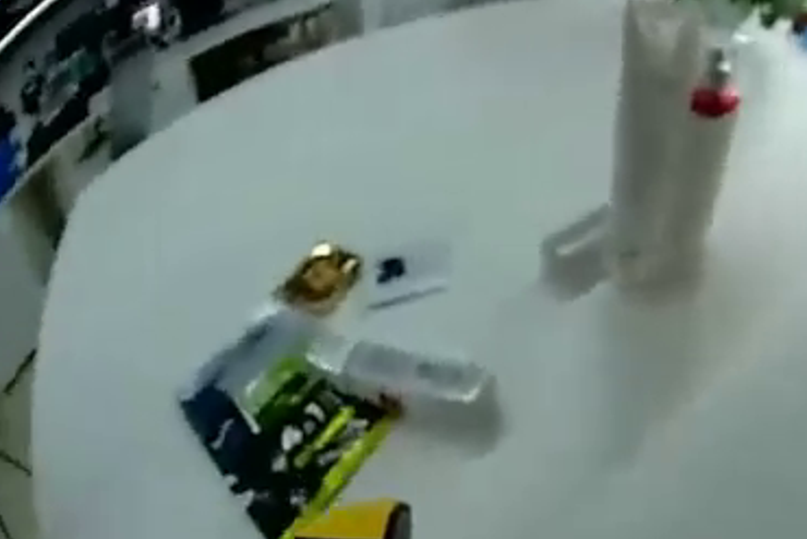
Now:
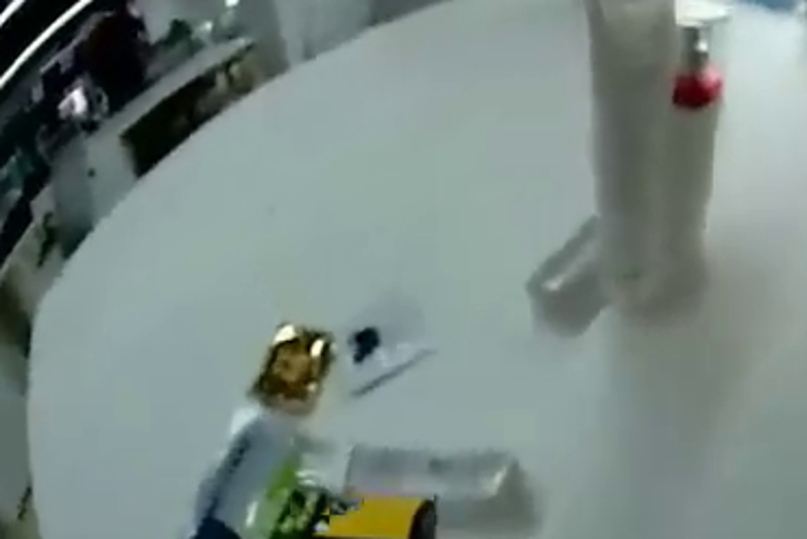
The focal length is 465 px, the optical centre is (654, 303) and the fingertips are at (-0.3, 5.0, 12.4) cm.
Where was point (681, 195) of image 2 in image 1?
[688, 191]
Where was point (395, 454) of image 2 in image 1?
[389, 353]
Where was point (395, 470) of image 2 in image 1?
[387, 367]
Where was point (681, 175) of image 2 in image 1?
[691, 174]
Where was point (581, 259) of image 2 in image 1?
[592, 235]
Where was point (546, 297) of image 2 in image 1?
[556, 260]
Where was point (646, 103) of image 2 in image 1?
[666, 108]
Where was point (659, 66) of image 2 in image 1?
[682, 78]
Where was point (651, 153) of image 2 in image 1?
[665, 153]
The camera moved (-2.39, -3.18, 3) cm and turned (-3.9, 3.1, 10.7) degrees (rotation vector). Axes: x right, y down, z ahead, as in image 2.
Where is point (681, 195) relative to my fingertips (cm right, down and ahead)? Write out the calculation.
In image 1: (688, 191)
Lens distortion: small
Corrected for the turn = (688, 191) rotated by (3.9, -3.1, -10.7) degrees = (639, 155)
Shift in x = 639 - 681 = -42 px
Pixels from centre = 639 - 654 = -15 px
Depth = (focal length * move right - pixels from centre * move ahead) / shift = (465 * (-2.39) - (-15) * 3) / (-42) = (-1111.35 - (-45)) / (-42) = -1066.35 / (-42) = 25.4 cm
Right of the camera ≈ 1.5 cm
Down from the camera ≈ -6.0 cm
Offset = (right, down, depth) - fingertips = (1.5, -6.0, 25.4) - (-0.3, 5.0, 12.4) = (1.8, -11.0, 13.0) cm
Between the fingers? no
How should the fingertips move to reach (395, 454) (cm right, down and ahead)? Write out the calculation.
In image 1: (389, 353)
Lens distortion: too large to triangulate
Estimated depth ≈ 18.2 cm
Right of the camera ≈ -11.9 cm
Down from the camera ≈ 7.0 cm
Offset = (right, down, depth) - fingertips = (-11.9, 7.0, 18.2) - (-0.3, 5.0, 12.4) = (-11.6, 2.0, 5.8) cm
Between the fingers? no
